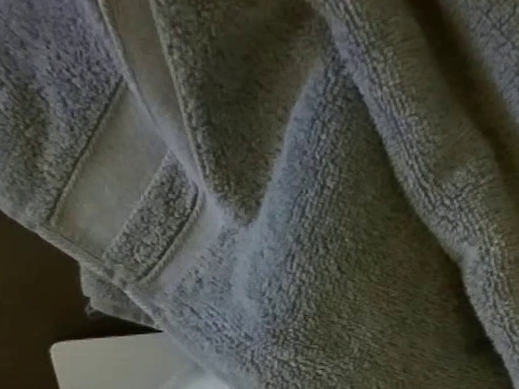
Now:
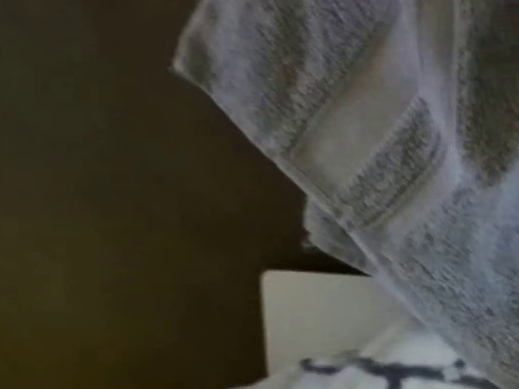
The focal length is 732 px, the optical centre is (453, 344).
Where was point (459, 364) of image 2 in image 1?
out of view
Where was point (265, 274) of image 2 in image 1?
[53, 347]
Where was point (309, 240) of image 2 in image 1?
[91, 306]
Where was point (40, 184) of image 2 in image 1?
out of view
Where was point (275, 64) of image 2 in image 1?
[19, 135]
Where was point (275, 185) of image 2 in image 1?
[48, 255]
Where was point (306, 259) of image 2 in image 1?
[94, 326]
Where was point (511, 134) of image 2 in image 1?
[250, 172]
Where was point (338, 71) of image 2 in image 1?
[84, 135]
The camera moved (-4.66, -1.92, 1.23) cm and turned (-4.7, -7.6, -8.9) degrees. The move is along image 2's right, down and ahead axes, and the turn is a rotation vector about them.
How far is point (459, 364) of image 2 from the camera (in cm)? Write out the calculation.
Match in image 1: out of view, so can't triangulate
Depth by eye ~ 26.2 cm
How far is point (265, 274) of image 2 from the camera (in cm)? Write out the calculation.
Match in image 1: (53, 347)
Lens distortion: small
Without the rotation = (53, 347) rotated by (4.7, 7.6, 8.9) degrees = (177, 237)
Shift in x = 177 - 265 = -88 px
Pixels from centre = 177 - 453 = -276 px
Depth = (focal length * move right - pixels from centre * move ahead) / shift = (732 * (-4.66) - (-276) * 1.23) / (-88) = (-3411.12 - (-339.48)) / (-88) = -3071.64 / (-88) = 34.9 cm
